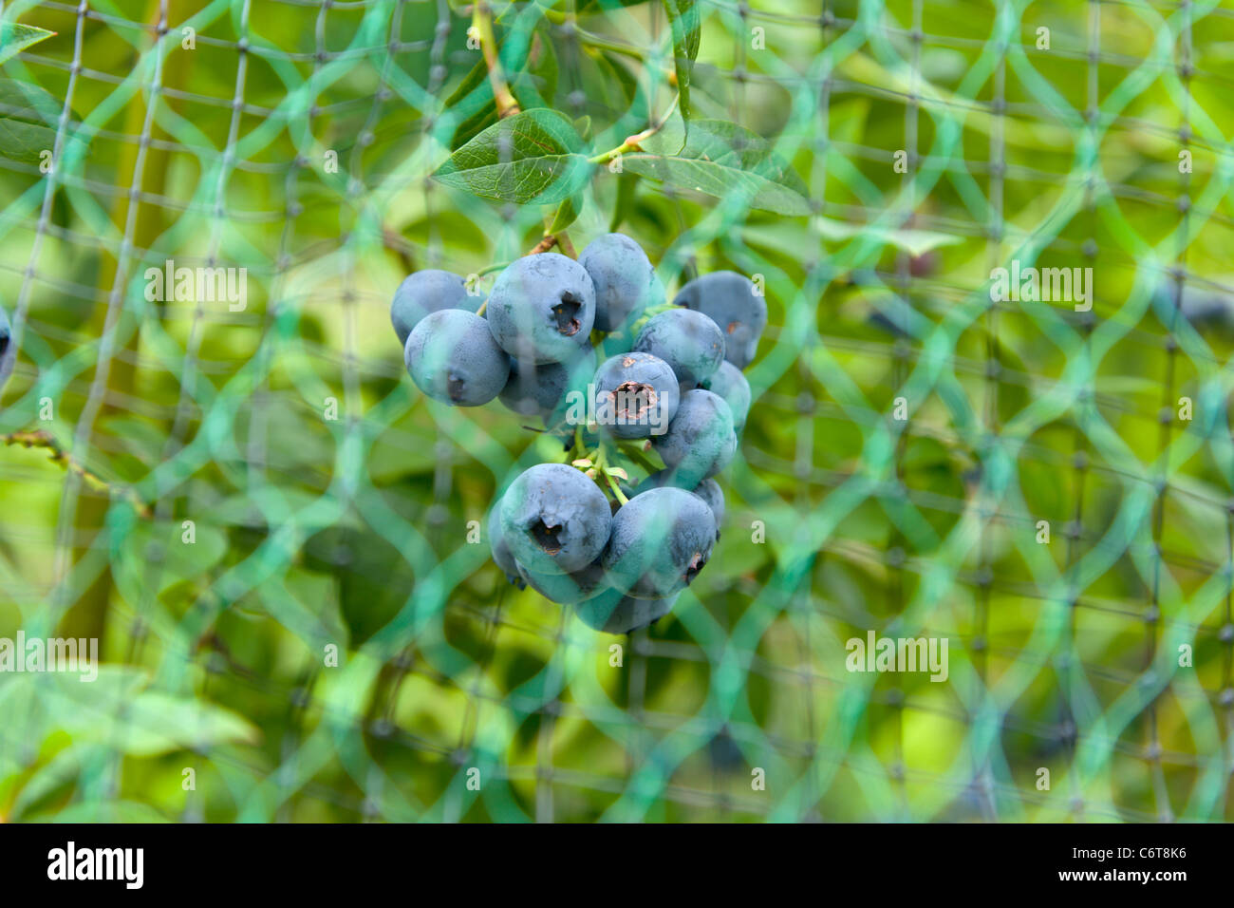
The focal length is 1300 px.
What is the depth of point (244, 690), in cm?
26.1
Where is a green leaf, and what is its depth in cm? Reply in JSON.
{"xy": [728, 167], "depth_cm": 18.6}
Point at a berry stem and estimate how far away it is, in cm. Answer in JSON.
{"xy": [636, 138], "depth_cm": 18.7}
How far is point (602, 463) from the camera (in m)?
0.178
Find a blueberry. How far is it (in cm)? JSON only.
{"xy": [659, 542], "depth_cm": 16.8}
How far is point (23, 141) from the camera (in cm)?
21.2
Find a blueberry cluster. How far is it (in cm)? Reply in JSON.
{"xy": [597, 415], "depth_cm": 17.2}
